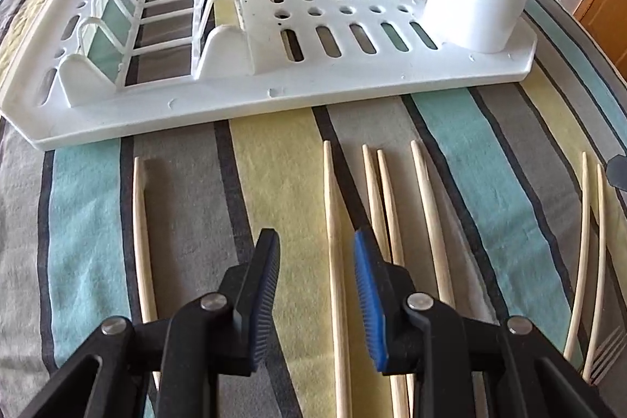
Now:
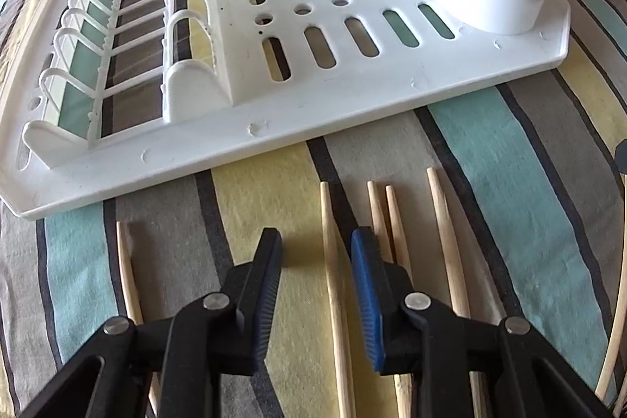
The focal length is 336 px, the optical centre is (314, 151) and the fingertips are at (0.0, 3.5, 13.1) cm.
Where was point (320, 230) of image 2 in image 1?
[322, 179]
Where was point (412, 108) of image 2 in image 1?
[400, 93]
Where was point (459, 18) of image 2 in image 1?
[442, 35]
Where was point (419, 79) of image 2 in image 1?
[408, 74]
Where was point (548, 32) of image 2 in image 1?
[516, 55]
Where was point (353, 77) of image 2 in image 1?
[355, 66]
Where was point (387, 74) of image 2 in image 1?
[382, 67]
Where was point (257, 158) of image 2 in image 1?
[271, 116]
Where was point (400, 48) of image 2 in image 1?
[393, 51]
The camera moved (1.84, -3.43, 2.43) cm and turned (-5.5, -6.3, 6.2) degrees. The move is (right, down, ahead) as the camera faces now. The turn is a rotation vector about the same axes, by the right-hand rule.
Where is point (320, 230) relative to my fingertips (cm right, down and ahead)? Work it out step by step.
In image 1: (322, 179)
Lens distortion: small
With the camera's turn undone = (322, 179) rotated by (5.5, 6.3, -6.2) degrees = (360, 144)
Shift in y = 144 - 230 = -86 px
Pixels from centre = 144 - 151 = -7 px
Depth = (focal length * move down - pixels from centre * move ahead) / shift = (336 * (-3.43) - (-7) * 2.43) / (-86) = (-1152.48 - (-17.01)) / (-86) = -1135.47 / (-86) = 13.2 cm
Right of the camera = (x - centre x) * depth / focal length = (320 - 314) * 13.2 / 336 = 0.2 cm
Down from the camera = (y - centre y) * depth / focal length = (230 - 151) * 13.2 / 336 = 3.1 cm
Offset = (right, down, depth) - fingertips = (0.2, 3.1, 13.2) - (0.0, 3.5, 13.1) = (0.2, -0.4, 0.1) cm
Would the fingertips close on that exact spot? yes
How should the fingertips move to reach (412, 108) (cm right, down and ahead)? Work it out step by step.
In image 1: (400, 93)
Lens distortion: small
With the camera's turn undone = (400, 93) rotated by (5.5, 6.3, -6.2) degrees = (434, 45)
Shift in y = 45 - 108 = -63 px
Pixels from centre = 45 - 151 = -106 px
Depth = (focal length * move down - pixels from centre * move ahead) / shift = (336 * (-3.43) - (-106) * 2.43) / (-63) = (-1152.48 - (-257.58)) / (-63) = -894.9 / (-63) = 14.2 cm
Right of the camera ~ 4.3 cm
Down from the camera ~ -1.9 cm
Offset = (right, down, depth) - fingertips = (4.3, -1.9, 14.2) - (0.0, 3.5, 13.1) = (4.3, -5.4, 1.1) cm
Would the fingertips close on that exact spot? no
